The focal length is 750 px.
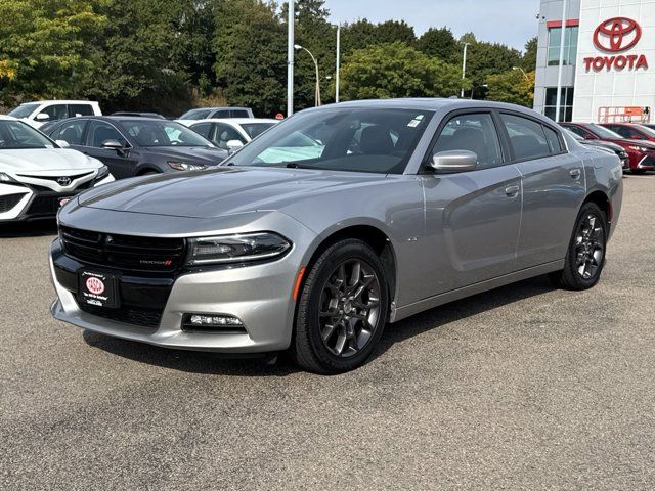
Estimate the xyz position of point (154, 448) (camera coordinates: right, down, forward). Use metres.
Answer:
(-0.74, 0.86, 3.21)

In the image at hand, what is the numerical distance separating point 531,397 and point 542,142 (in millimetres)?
2667

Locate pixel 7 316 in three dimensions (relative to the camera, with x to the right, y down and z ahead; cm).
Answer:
(-226, 50, 532)

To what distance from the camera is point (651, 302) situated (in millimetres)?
5961

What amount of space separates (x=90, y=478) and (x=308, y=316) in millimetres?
1363

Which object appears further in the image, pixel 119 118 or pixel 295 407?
pixel 119 118

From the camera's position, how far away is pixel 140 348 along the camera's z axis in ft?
14.9

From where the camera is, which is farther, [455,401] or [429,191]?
[429,191]

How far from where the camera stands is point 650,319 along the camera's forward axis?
541 cm

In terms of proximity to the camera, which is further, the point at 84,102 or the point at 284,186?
the point at 84,102

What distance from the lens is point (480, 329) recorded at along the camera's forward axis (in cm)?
510

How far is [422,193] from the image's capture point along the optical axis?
14.9 ft

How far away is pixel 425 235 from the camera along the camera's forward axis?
4504 millimetres

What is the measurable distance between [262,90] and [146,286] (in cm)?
7119

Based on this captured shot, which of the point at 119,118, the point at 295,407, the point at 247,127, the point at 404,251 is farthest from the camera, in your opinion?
the point at 247,127

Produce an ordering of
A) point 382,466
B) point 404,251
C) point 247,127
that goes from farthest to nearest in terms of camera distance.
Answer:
point 247,127
point 404,251
point 382,466

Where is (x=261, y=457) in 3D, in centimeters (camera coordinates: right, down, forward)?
(-27, 88, 313)

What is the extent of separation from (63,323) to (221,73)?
73.9 metres

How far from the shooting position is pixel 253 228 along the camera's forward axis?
370 centimetres

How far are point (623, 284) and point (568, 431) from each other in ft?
11.6

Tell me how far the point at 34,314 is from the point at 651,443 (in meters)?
4.09

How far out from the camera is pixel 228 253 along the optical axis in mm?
3695

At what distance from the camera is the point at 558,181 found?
227 inches
